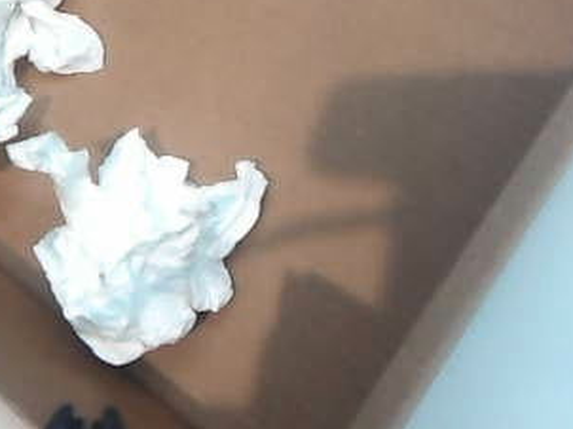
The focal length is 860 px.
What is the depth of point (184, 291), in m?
0.203
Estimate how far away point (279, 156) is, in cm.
22.4
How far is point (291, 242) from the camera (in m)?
0.217
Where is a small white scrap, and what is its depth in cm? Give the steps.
Position in the image: (131, 266)
Edge pixels: (41, 260), (261, 200)
Size in pixels = √((261 - 41)² + (260 - 200)²) = 228 px
Real size ≈ 5.6 cm
Depth = focal length · real size / size in pixels = 860 · 5.6 / 228 = 21.1 cm
